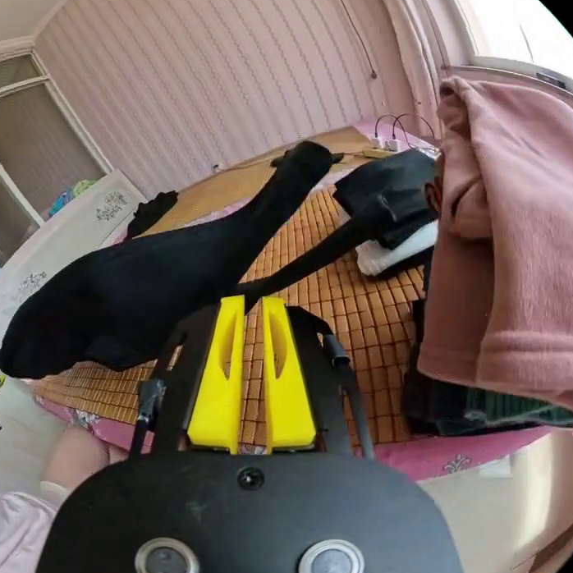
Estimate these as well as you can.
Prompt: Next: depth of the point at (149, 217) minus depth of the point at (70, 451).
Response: The difference in camera distance, the point at (149, 217) minus the point at (70, 451), is 119.8 centimeters.

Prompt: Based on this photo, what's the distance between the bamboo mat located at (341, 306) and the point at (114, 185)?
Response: The estimated distance from the point at (114, 185) to the bamboo mat located at (341, 306) is 229.1 centimeters.

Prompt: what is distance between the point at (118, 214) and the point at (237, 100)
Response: The Euclidean distance from the point at (118, 214) to the point at (237, 100) measures 141.7 centimeters.

